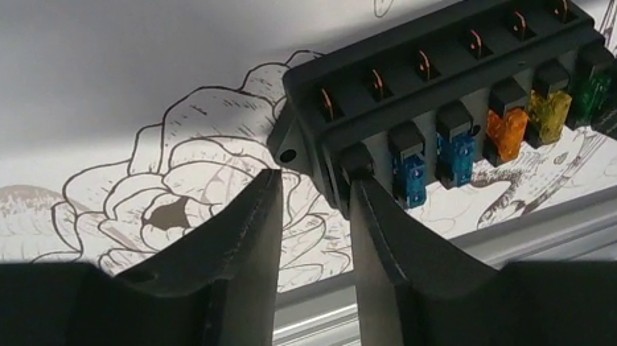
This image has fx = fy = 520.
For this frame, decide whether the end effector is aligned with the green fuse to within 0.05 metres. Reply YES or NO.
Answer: NO
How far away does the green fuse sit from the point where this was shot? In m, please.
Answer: 0.154
